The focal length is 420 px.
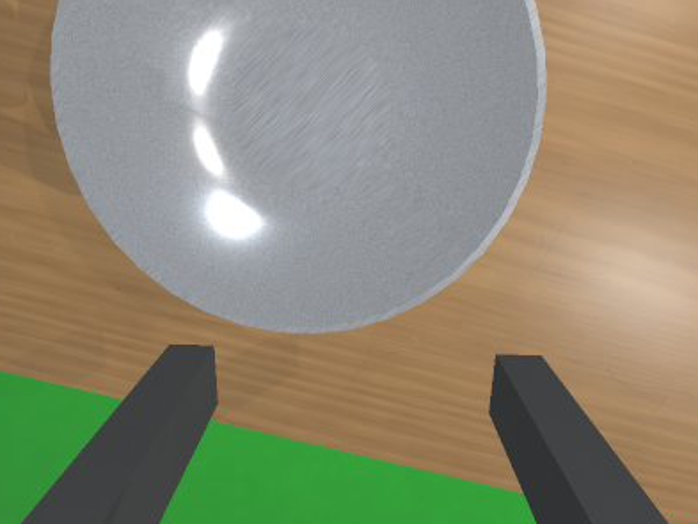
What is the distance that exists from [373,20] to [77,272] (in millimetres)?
204

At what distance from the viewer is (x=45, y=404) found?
1291 mm

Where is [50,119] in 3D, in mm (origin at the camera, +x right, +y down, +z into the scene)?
(-149, -72, 206)

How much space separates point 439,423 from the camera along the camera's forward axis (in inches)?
10.41

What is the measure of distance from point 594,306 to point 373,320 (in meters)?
0.137

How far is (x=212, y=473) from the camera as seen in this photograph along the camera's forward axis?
1368 mm

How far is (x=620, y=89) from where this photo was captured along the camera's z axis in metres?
0.198

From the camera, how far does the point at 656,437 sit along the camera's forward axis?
265mm

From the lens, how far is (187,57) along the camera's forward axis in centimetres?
18.3

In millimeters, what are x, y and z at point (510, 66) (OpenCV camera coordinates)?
(62, -75, 155)

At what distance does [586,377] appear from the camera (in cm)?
25.2

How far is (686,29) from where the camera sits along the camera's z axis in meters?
0.188
